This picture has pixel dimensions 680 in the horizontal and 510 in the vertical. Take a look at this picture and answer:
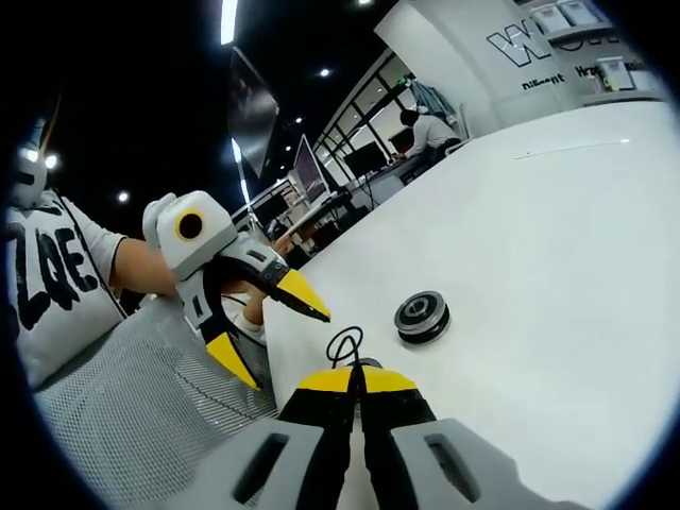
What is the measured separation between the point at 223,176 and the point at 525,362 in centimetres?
453.5

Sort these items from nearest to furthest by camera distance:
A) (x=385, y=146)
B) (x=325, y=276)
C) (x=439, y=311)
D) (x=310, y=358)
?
(x=439, y=311) < (x=310, y=358) < (x=325, y=276) < (x=385, y=146)

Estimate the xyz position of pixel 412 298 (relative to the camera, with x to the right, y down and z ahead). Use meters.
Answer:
(0.051, 0.031, 0.177)

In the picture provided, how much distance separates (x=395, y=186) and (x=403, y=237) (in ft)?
6.22

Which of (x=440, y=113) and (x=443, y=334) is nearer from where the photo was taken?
(x=443, y=334)

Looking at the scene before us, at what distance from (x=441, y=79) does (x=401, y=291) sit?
2411 millimetres

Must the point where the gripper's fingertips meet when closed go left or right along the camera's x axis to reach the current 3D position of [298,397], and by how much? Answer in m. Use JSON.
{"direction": "left", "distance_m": 0.023}

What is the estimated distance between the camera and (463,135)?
5.788ft

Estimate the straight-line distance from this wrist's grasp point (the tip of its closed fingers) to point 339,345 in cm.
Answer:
9.0

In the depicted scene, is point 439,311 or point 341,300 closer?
point 439,311

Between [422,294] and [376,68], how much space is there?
3.92 meters

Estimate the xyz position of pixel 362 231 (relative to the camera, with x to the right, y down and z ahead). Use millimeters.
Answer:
(33, -76, 582)

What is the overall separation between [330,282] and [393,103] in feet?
12.22

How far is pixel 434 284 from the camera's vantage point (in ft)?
0.67

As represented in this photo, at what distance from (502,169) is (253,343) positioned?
0.56m

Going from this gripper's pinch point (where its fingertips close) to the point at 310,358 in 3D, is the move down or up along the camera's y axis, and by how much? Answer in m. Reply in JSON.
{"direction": "down", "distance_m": 0.043}

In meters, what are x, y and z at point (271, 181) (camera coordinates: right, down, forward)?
(-1.755, -1.770, 4.591)

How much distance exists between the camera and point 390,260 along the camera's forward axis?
1.041ft

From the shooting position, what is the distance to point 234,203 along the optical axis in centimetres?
435.5

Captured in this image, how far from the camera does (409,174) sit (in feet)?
6.59

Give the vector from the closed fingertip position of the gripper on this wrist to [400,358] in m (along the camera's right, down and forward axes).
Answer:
(0.033, 0.011, 0.026)

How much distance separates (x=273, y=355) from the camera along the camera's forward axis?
27.7 centimetres

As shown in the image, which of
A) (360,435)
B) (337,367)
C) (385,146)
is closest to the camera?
(360,435)

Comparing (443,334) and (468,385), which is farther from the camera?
(443,334)

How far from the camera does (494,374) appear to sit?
0.09m

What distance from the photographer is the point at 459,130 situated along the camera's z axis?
179.3 cm

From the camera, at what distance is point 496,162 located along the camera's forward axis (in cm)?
39.8
